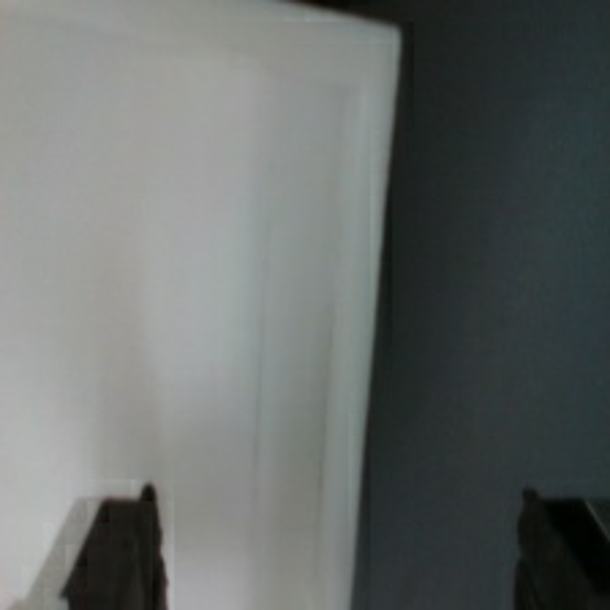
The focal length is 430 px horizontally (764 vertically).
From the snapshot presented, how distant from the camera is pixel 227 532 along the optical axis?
19.3 cm

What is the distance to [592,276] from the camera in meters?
0.183

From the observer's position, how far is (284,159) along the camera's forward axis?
0.554 feet

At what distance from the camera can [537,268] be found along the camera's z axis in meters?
0.182

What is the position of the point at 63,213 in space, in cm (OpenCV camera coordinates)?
(-9.7, -1.9, 17.1)

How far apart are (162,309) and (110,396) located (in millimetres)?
31

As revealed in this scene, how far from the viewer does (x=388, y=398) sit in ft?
0.621

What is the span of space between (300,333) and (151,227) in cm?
6.5

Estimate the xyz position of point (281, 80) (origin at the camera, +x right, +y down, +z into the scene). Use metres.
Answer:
(-0.010, -0.045, 0.157)

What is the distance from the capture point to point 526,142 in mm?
175

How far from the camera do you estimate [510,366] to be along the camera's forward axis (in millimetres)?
189

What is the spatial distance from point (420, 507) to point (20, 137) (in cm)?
18.9

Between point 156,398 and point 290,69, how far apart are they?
96 mm

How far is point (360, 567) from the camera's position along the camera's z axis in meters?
0.200

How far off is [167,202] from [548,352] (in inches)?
6.49

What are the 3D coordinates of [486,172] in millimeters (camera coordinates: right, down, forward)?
(72, -29, 177)

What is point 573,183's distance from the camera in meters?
0.177

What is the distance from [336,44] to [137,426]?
0.121 meters
